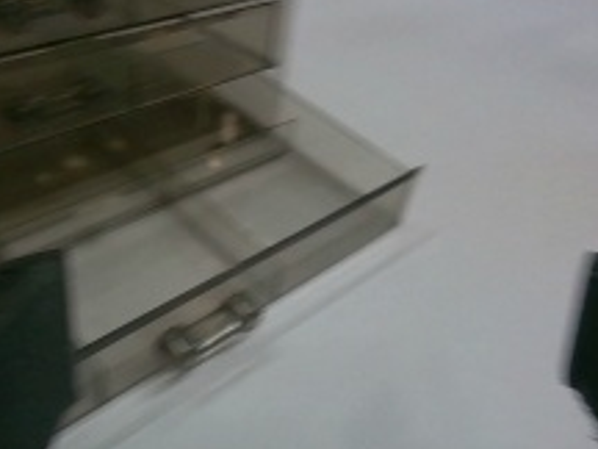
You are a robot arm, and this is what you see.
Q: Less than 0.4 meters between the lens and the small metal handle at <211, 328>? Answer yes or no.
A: Yes
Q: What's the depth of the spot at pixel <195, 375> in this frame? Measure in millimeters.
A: The spot at pixel <195, 375> sits about 190 millimeters away.
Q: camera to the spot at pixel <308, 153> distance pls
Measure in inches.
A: It's roughly 11.3 inches from the lens.
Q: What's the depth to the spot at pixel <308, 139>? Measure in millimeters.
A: Depth: 285 millimeters.
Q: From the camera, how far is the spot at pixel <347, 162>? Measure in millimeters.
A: Estimated at 276 millimeters.
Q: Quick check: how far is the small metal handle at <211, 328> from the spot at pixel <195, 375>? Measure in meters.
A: Straight line: 0.017 meters.
